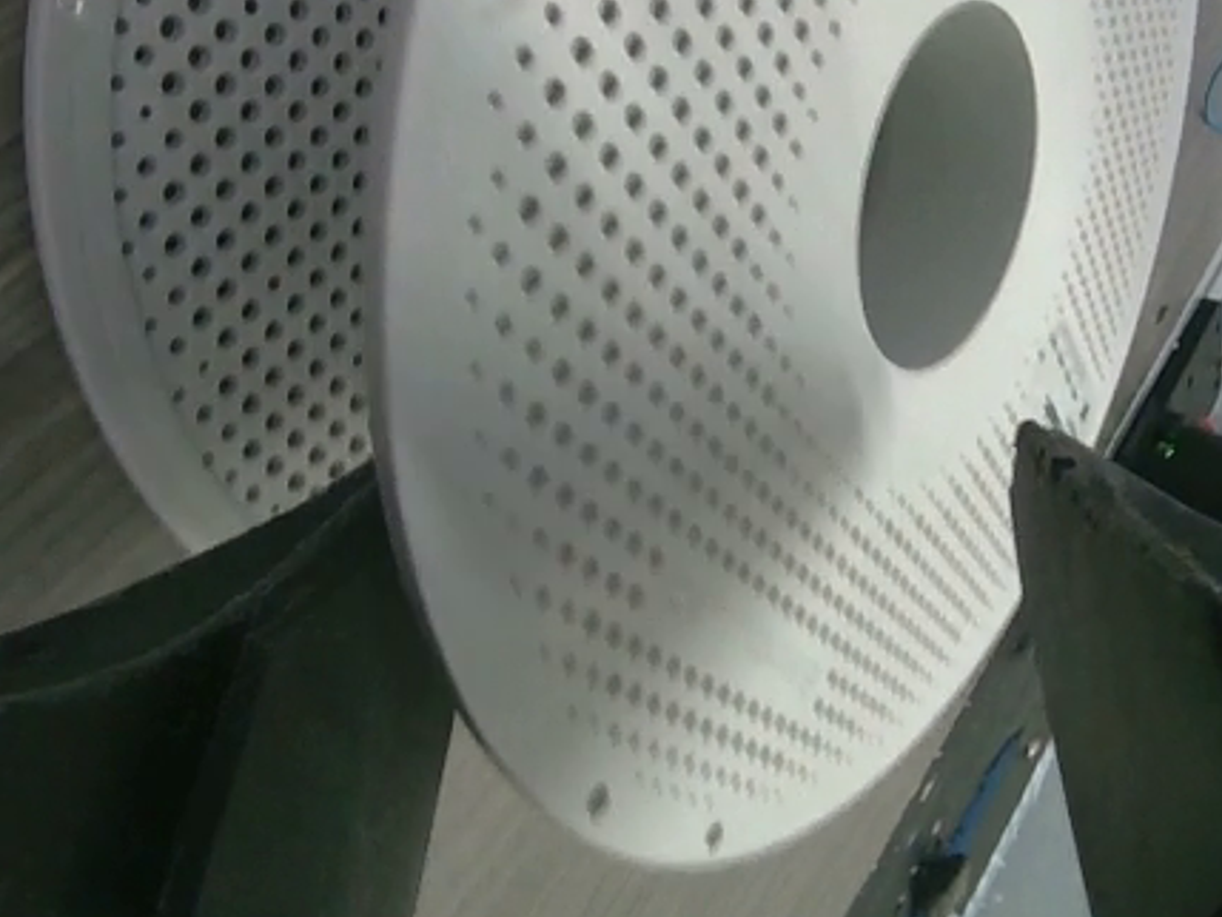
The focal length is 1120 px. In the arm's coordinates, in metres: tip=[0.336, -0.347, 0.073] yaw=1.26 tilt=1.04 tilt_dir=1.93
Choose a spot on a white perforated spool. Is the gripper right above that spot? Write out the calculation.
White perforated spool: at (705, 533)
Spot straight below the gripper: (749, 441)
Gap right in the picture ≈ -0.024 m
Gap up in the picture ≈ 0.001 m
Picture right, in the arm's axes = (cos(yaw), sin(yaw)) = (cos(1.26), sin(1.26)) = (0.306, 0.952)
Picture up, in the arm's axes = (-sin(yaw), cos(yaw)) = (-0.952, 0.306)
Move = gap right · picture right + gap up · picture up = -0.024 · (0.306, 0.952) + 0.001 · (-0.952, 0.306) = (-0.008, -0.023) m
Goal = tip + move = (0.336, -0.347) + (-0.008, -0.023) = (0.328, -0.370) m
Distance to move = √((-0.008)² + (-0.023)²) = 0.024 m
Lined up (within 0.02 m)? 0.024 ≥ 0.02, so no
